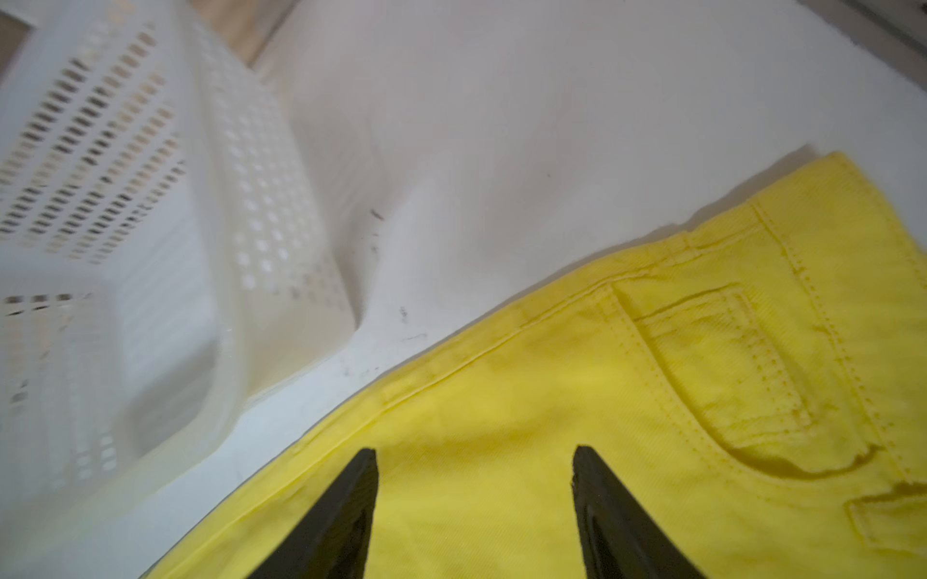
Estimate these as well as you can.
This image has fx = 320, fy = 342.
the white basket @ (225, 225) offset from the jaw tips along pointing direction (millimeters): 56
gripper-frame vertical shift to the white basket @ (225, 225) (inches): 2 up
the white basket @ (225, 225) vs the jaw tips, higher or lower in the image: higher
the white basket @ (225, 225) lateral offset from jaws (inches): 4 left
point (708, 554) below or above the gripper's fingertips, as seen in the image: below
